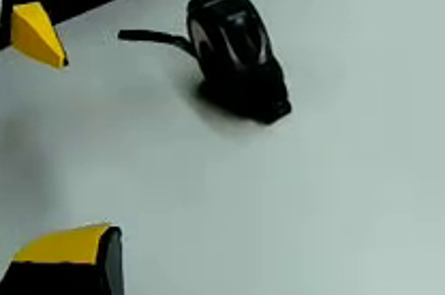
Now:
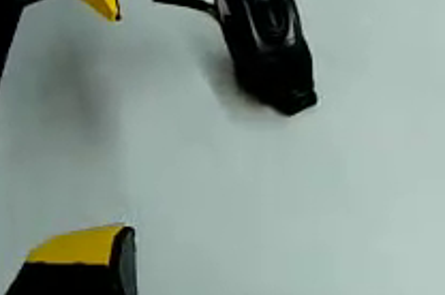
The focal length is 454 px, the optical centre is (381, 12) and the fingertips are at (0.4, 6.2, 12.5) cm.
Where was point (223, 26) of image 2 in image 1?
[197, 53]
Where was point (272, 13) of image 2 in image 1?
[248, 36]
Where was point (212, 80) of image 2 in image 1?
[190, 100]
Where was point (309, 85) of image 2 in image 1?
[284, 96]
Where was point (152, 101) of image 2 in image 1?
[138, 126]
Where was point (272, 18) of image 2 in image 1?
[248, 39]
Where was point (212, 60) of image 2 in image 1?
[188, 84]
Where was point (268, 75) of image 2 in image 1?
[244, 91]
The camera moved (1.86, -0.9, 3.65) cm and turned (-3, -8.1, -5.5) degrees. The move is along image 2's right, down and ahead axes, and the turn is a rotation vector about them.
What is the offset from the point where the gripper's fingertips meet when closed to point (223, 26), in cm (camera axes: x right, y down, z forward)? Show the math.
Match in image 1: (197, 53)
Lens distortion: too large to triangulate
Depth ≈ 31.9 cm
Right of the camera ≈ -11.6 cm
Down from the camera ≈ 1.0 cm
From the fingertips = (right, down, depth) − fingertips = (-11.6, 1.0, 31.9) − (0.4, 6.2, 12.5) = (-12.0, -5.2, 19.4) cm
Would the fingertips close on that exact spot? no
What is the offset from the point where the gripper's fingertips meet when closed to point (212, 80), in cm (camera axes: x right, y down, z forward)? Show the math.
Match in image 1: (190, 100)
Lens distortion: too large to triangulate
Depth ≈ 31.9 cm
Right of the camera ≈ -12.5 cm
Down from the camera ≈ 5.0 cm
From the fingertips = (right, down, depth) − fingertips = (-12.5, 5.0, 31.9) − (0.4, 6.2, 12.5) = (-12.9, -1.2, 19.4) cm
Would the fingertips close on that exact spot? no
